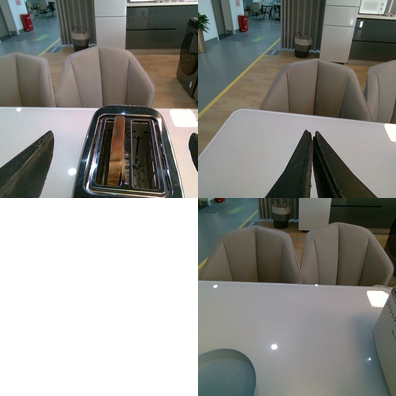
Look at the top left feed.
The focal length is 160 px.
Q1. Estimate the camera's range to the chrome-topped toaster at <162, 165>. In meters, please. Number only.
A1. 0.251

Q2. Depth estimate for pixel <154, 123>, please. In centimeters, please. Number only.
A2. 32.8

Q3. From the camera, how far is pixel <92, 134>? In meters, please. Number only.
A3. 0.314

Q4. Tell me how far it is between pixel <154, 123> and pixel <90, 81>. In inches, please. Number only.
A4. 22.6

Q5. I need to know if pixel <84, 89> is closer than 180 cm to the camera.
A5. Yes

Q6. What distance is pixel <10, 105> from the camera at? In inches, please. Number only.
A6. 35.4

